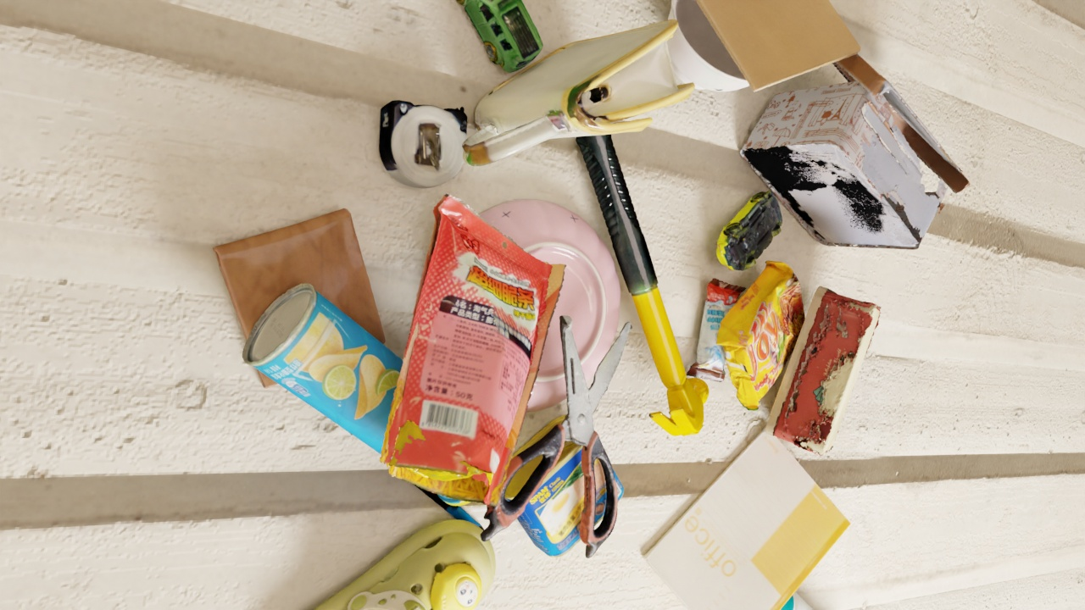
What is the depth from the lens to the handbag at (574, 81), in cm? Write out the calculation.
Opposite edges: (465, 141), (694, 86)
Real size parallel to the image plane: about 18.0 cm
Size in the image = sqrt((694 - 465)^2 + (141 - 86)^2) = 236 px
Focal length: about 780 px
Depth = focal length * real size / size in the image = 780 * 18.0 / 236 = 59.5 cm
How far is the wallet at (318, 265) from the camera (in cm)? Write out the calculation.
Opposite edges: (234, 310), (367, 272)
Real size parallel to the image plane: about 10.5 cm
Size in the image = sqrt((367 - 234)^2 + (310 - 272)^2) = 138 px
Depth = focal length * real size / size in the image = 780 * 10.5 / 138 = 59.3 cm
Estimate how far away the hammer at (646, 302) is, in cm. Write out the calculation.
Opposite edges: (606, 135), (689, 435)
Real size parallel to the image plane: about 28.9 cm
Size in the image = sqrt((689 - 606)^2 + (435 - 135)^2) = 311 px
Depth = focal length * real size / size in the image = 780 * 28.9 / 311 = 72.5 cm
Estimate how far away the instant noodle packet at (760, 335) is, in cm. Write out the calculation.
Opposite edges: (779, 262), (748, 409)
Real size parallel to the image plane: about 15.6 cm
Size in the image = sqrt((779 - 748)^2 + (409 - 262)^2) = 150 px
Depth = focal length * real size / size in the image = 780 * 15.6 / 150 = 81.1 cm
